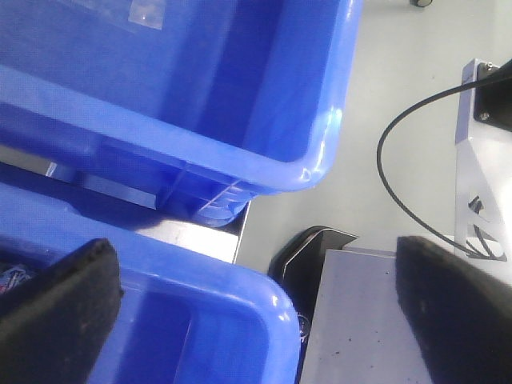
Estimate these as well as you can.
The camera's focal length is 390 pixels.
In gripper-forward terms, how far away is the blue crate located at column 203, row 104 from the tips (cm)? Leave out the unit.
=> 27.1
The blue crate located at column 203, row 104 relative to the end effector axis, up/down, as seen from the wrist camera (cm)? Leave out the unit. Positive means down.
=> -0.6
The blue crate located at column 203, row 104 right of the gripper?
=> nope
